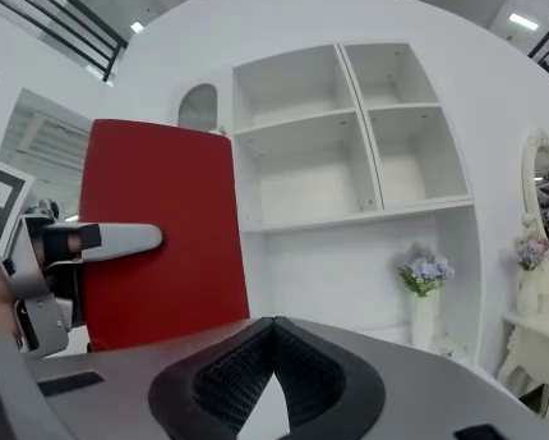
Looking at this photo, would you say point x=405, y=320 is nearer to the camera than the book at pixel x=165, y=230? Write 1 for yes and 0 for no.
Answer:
0
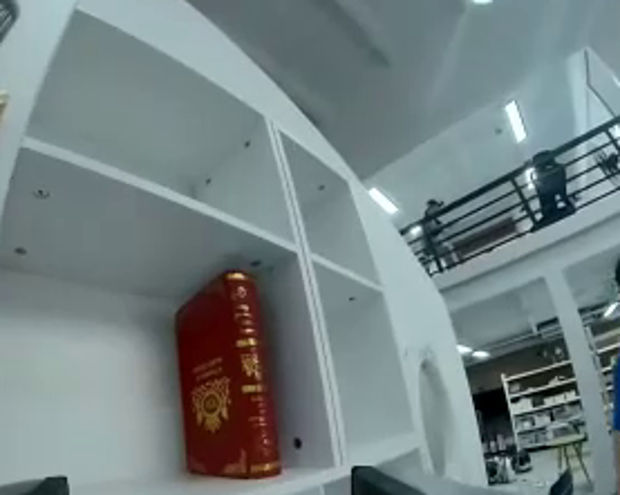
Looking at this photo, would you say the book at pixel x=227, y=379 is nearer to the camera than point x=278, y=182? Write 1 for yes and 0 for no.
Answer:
1
